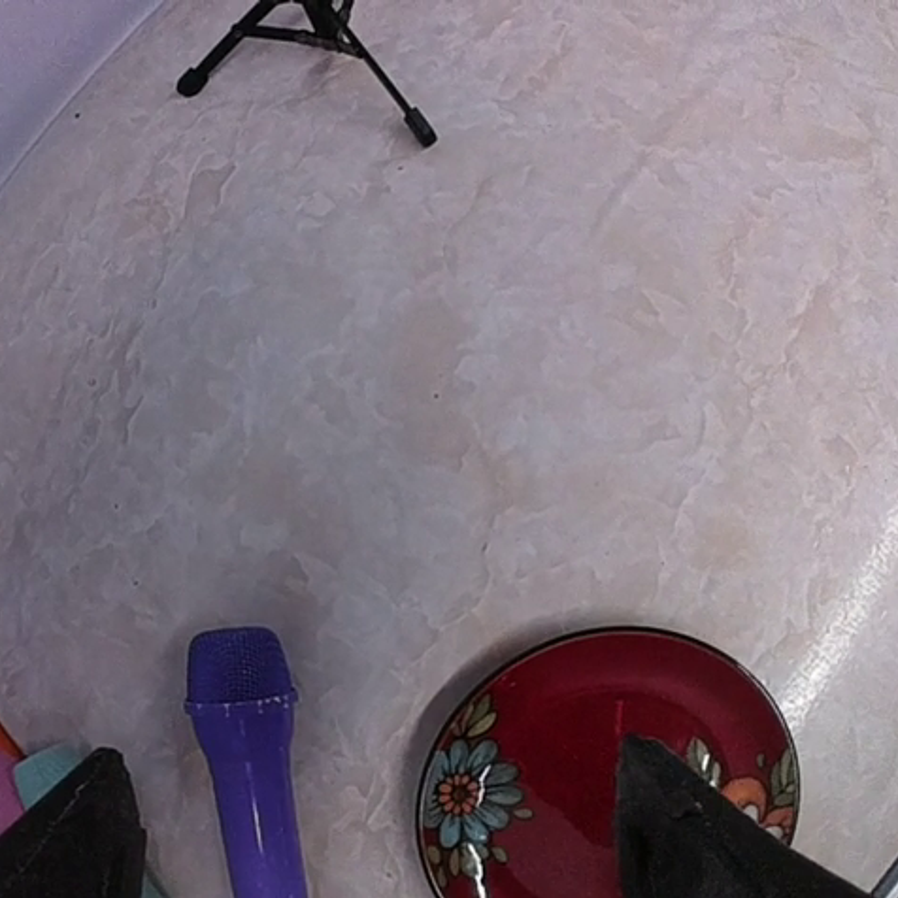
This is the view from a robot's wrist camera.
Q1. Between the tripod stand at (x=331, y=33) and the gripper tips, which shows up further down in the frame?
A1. In the frame, the gripper tips appear further down.

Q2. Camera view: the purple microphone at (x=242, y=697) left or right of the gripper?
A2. That's left.

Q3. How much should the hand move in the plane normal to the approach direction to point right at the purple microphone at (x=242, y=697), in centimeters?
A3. The gripper should go 5.1 centimeters left and 11.1 centimeters down.

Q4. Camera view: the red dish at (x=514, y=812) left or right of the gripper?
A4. That's right.

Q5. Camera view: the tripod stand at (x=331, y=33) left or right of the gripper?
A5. That's left.

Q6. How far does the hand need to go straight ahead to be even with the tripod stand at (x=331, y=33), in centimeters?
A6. 36.3 centimeters.

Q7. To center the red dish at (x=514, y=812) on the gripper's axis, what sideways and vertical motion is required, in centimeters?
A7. The sideways and vertical offset from the gripper's axis to the red dish at (x=514, y=812) is 6.0 centimeters right and 15.6 centimeters down.

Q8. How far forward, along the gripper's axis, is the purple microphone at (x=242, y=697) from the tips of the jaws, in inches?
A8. Looks like 4.8 inches.

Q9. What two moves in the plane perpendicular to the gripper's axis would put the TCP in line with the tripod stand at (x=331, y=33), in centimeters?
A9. The sideways and vertical offset from the gripper's axis to the tripod stand at (x=331, y=33) is 2.2 centimeters left and 16.3 centimeters up.

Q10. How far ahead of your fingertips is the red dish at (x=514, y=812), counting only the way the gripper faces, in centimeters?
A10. 9.3 centimeters forward.

